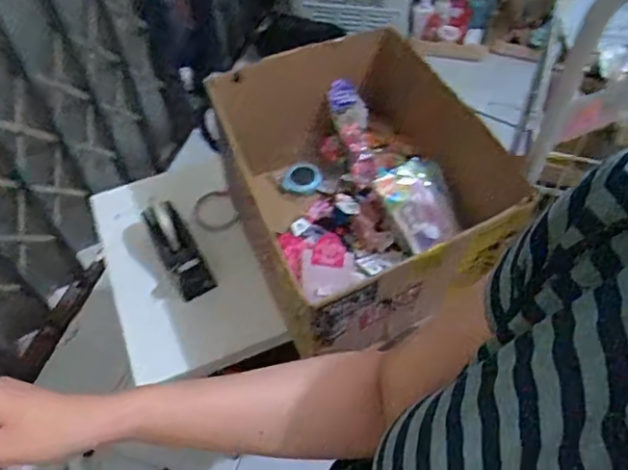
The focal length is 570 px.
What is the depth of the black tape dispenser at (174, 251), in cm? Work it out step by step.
Edge pixels: (151, 202), (201, 295)
True size ≈ 17.0 cm
Size in pixels = sqrt((201 - 151)^2 + (295 - 202)^2) = 106 px
Distance from the camera = focal length * true size / size in pixels = 570 * 17.0 / 106 = 91.4 cm
